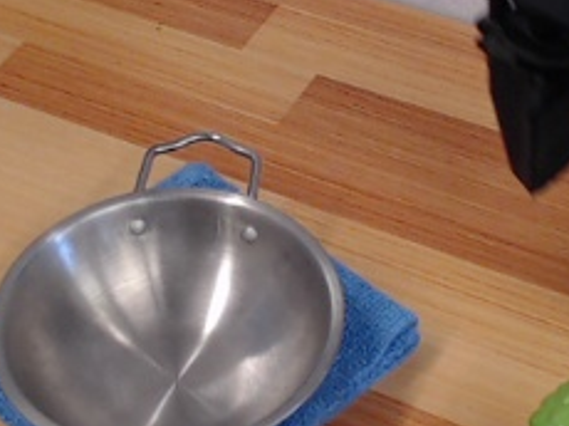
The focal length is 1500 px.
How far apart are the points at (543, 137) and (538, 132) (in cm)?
0.4
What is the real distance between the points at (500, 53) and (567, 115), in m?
0.04
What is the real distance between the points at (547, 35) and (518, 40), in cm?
1.1
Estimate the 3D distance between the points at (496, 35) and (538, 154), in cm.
4.0
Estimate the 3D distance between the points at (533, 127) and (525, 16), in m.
0.03
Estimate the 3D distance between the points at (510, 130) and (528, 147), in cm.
0.7
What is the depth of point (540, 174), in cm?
43.4
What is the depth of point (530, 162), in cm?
42.5
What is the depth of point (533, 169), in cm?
42.9
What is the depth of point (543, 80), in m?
0.41
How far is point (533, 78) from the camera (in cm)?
40.5
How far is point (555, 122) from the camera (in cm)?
42.6
